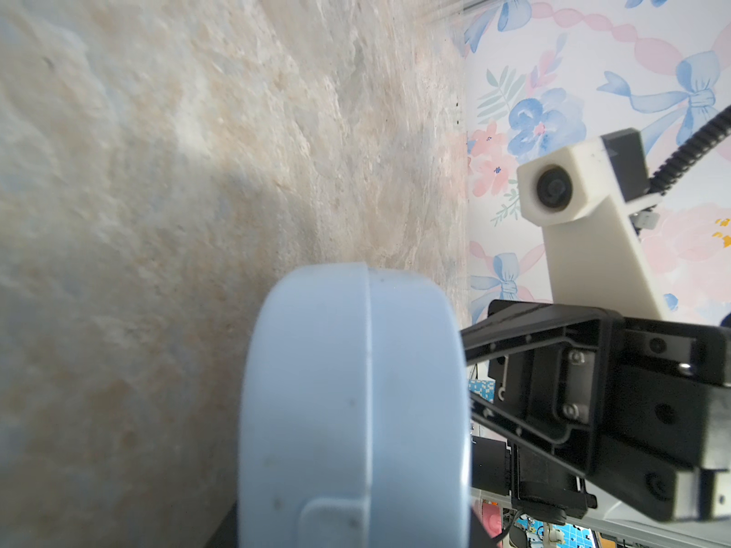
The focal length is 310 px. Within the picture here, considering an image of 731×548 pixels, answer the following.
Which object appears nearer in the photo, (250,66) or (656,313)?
(250,66)

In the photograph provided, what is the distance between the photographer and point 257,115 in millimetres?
110

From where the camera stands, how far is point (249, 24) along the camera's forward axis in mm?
108

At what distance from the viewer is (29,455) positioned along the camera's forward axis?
54mm

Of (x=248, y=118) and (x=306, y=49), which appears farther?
(x=306, y=49)

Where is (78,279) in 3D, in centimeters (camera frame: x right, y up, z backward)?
(-6.1, -0.1, -6.2)

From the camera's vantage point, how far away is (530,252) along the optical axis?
67.4 centimetres

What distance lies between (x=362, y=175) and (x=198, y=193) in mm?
117

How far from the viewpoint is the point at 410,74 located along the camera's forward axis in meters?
0.291

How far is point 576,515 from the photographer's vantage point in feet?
1.190

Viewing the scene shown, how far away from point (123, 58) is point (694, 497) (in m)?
0.212

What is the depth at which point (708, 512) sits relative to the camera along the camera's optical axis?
0.355ft

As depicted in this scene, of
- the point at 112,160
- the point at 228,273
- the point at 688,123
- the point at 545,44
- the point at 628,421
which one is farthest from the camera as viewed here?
the point at 545,44

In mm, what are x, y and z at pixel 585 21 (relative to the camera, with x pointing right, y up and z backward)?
(422, 454, -620)

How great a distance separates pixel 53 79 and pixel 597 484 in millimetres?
207

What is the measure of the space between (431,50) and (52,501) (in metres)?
0.444

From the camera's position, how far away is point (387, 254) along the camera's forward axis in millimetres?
224
